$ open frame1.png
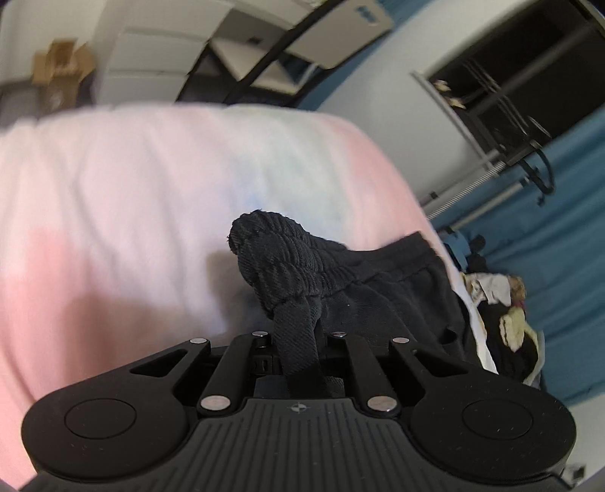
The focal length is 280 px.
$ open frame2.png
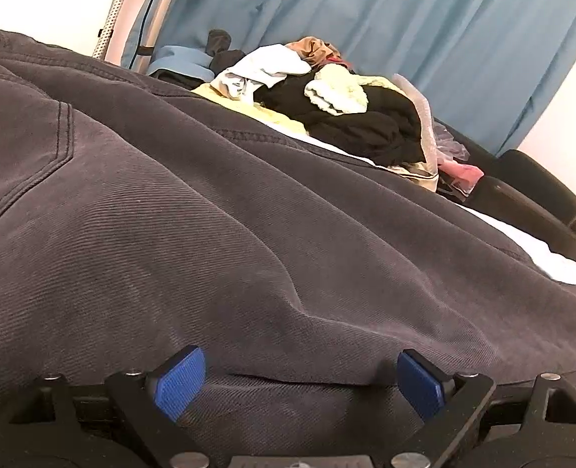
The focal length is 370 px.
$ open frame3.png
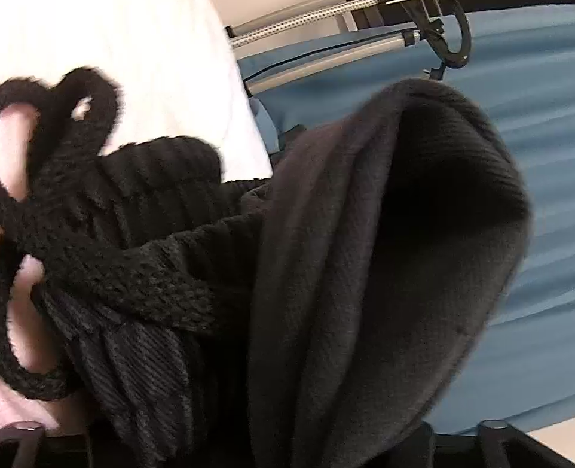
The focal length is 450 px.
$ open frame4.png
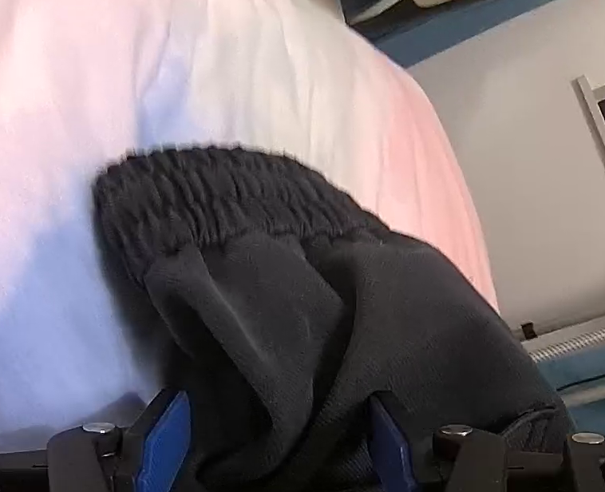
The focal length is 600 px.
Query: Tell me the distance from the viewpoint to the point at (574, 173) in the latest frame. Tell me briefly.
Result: Roughly 152.6cm.
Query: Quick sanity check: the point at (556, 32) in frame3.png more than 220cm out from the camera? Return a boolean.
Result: false
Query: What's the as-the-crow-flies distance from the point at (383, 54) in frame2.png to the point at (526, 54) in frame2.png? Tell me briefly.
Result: About 74.0cm.
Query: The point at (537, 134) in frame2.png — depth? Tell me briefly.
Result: 156.6cm or so.
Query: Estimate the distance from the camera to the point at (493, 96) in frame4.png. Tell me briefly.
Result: Looks like 167.0cm.
